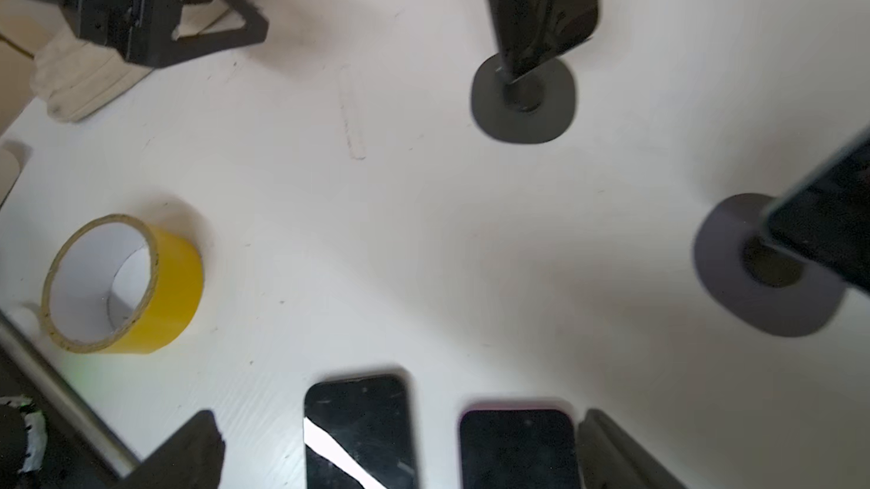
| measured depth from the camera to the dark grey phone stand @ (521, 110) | 30.8 centimeters. |
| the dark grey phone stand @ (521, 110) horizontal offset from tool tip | Right: 9.8 centimeters. |
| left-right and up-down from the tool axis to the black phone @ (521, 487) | Right: 7.4 centimeters, down: 15.1 centimeters. |
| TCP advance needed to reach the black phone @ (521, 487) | 7.8 centimeters. |
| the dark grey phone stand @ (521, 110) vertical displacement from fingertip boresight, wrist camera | Up: 1.6 centimeters. |
